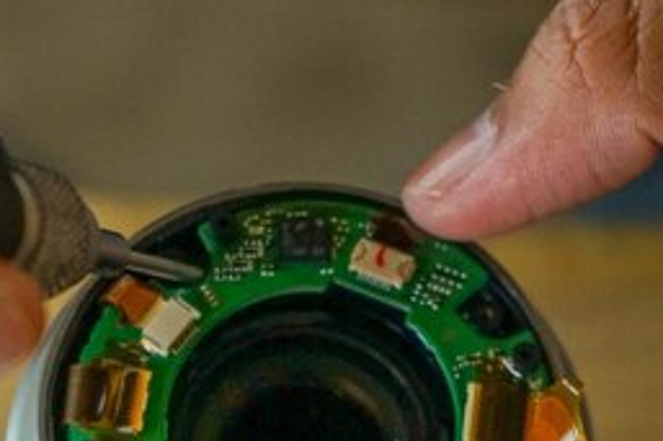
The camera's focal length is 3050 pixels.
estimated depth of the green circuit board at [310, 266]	33.7cm
